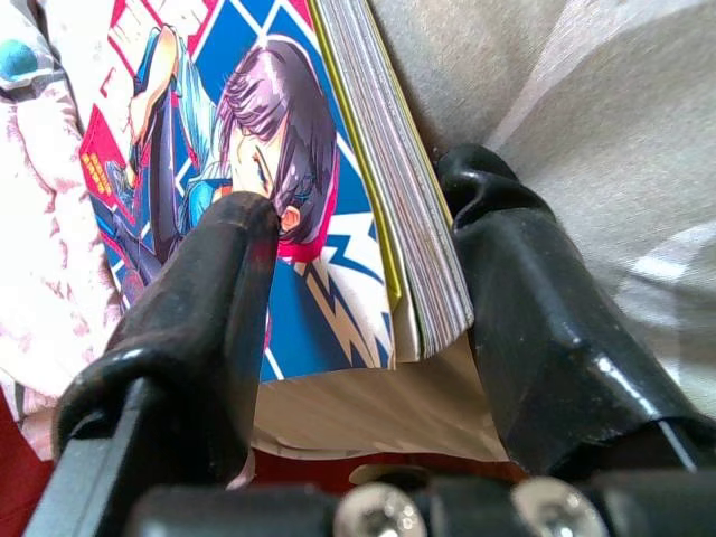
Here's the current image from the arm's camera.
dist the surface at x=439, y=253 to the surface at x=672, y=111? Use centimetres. 4.3 cm
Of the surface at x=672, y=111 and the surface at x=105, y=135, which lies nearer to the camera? the surface at x=672, y=111
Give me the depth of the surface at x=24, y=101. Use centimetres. 29.1 cm
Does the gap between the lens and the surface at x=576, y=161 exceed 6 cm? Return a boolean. true
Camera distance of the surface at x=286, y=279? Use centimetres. 11.5 cm
